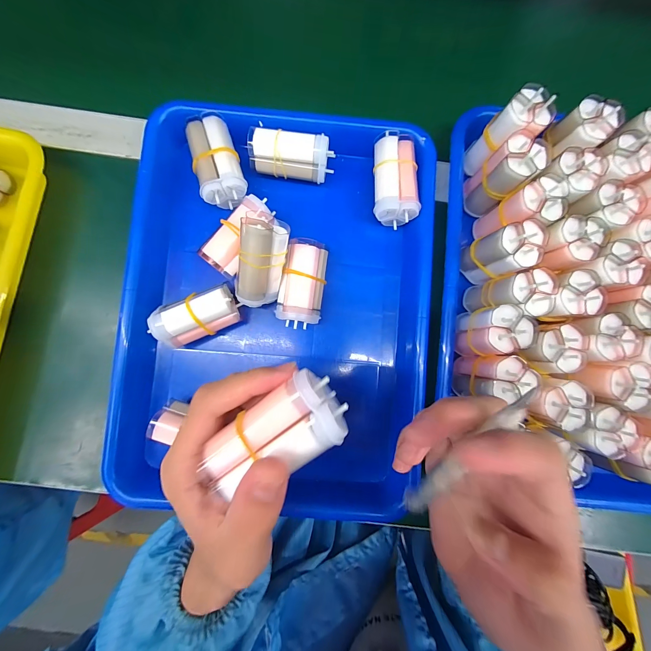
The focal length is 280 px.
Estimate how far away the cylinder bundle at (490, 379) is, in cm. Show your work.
Opposite edges: (452, 379), (540, 379)
Physical size ≈ 6.8 cm
Size in the image = 540 - 452 = 88 px
Distance from the camera = focal length × physical size / size in the image = 280 × 6.8 / 88 = 21.6 cm
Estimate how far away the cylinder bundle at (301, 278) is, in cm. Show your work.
Opposite edges: (309, 239), (294, 328)
Physical size ≈ 7.5 cm
Size in the image = √((309 - 294)² + (328 - 239)²) = 90 px
Distance from the camera = focal length × physical size / size in the image = 280 × 7.5 / 90 = 23.3 cm
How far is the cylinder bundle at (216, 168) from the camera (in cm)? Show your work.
Opposite edges: (201, 117), (230, 210)
Physical size ≈ 8.2 cm
Size in the image = √((230 - 201)² + (210 - 117)²) = 97 px
Distance from the camera = focal length × physical size / size in the image = 280 × 8.2 / 97 = 23.7 cm
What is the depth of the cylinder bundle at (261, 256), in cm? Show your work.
Opposite edges: (265, 219), (258, 307)
Physical size ≈ 7.0 cm
Size in the image = √((265 - 258)² + (307 - 219)²) = 88 px
Distance from the camera = focal length × physical size / size in the image = 280 × 7.0 / 88 = 22.3 cm
